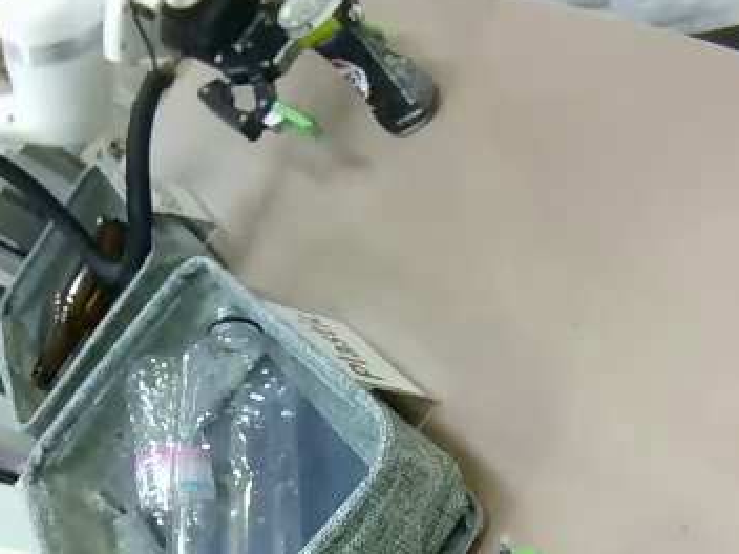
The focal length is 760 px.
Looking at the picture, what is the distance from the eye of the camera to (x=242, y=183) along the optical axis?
728 mm

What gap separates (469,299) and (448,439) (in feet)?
0.304

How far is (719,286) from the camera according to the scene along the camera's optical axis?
373 mm

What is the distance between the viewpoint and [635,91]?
1.549 feet

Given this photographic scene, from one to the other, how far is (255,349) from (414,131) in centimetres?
21.2

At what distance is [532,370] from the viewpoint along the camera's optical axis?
42.2 centimetres

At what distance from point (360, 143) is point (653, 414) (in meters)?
0.359

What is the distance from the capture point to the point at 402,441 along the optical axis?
0.345 m

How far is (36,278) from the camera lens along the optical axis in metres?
0.815

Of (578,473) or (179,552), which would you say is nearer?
(578,473)

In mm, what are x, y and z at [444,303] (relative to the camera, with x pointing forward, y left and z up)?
(491, -48, -16)

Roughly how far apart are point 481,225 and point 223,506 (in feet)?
0.823

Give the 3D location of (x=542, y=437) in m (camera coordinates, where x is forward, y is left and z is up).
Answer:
(0.397, -0.094, -0.084)

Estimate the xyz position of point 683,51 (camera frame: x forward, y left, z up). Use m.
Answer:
(0.460, -0.207, 0.150)

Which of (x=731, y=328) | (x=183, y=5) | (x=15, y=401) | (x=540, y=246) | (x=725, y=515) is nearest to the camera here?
(x=725, y=515)

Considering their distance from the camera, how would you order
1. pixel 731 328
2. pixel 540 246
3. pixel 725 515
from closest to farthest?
pixel 725 515 → pixel 731 328 → pixel 540 246

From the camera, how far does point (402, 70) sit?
1.872 ft

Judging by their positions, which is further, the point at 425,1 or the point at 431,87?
the point at 425,1

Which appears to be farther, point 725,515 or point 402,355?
point 402,355

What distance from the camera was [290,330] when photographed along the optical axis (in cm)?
43.1

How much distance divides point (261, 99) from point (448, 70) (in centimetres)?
15.3

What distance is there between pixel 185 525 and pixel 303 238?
255 millimetres

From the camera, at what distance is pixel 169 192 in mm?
767
